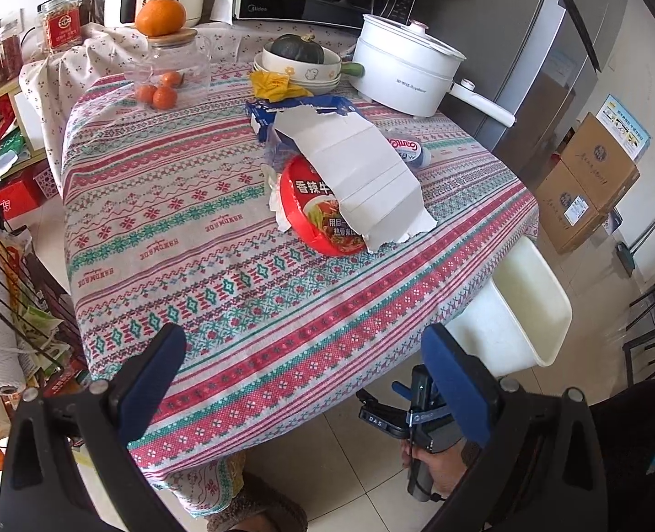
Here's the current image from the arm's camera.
Prompt: The spot at (514, 103) is how far from the camera? No need to be exact.
Response: 52 centimetres

Prompt: Guess how far the spot at (331, 470) is from the lens. No need to be exact.
Response: 42 centimetres

Prompt: What's the length of the vector from the spot at (402, 61) to the spot at (285, 89)? No need to be exact.
Response: 24 centimetres

